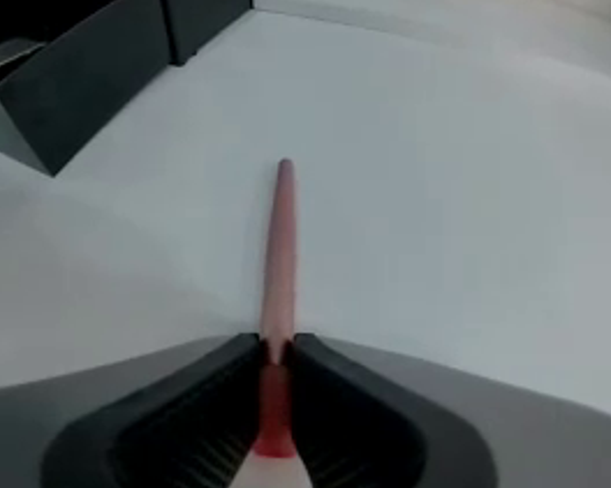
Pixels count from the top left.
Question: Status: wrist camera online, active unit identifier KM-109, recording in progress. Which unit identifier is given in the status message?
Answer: KM-109

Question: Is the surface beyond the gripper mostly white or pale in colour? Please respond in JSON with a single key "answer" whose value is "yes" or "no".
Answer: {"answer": "yes"}

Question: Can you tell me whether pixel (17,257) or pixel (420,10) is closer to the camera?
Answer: pixel (17,257)

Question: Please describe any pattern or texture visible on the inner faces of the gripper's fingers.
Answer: The inner faces of the dark fingers bear a series of fine parallel ridges.

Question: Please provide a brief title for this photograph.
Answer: Gripper Holding a Slender Pink Stick

